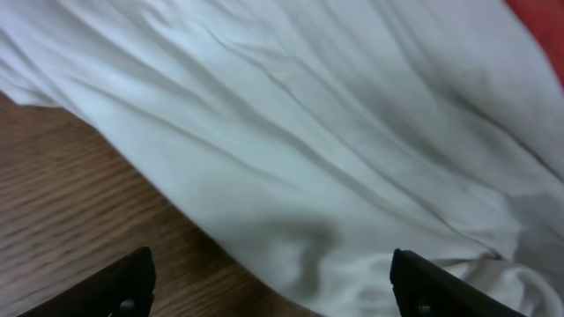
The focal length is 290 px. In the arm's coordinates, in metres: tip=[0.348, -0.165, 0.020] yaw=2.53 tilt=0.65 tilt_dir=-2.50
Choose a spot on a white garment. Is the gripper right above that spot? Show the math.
White garment: at (339, 126)
Where the gripper would land: (264, 251)
Gap right in the image ≈ 0.035 m
Gap up in the image ≈ 0.056 m
Image right, in the arm's axes = (cos(yaw), sin(yaw)) = (cos(2.53), sin(2.53)) = (-0.819, 0.574)
Image up, in the arm's axes = (-sin(yaw), cos(yaw)) = (-0.574, -0.819)
Move = gap right · image right + gap up · image up = 0.035 · (-0.819, 0.574) + 0.056 · (-0.574, -0.819) = (-0.061, -0.026) m
Target = tip + move = (0.348, -0.165) + (-0.061, -0.026) = (0.287, -0.191) m
Distance to move = √((-0.061)² + (-0.026)²) = 0.066 m
Lined up (within 0.02 m)? 0.066 ≥ 0.02, so no
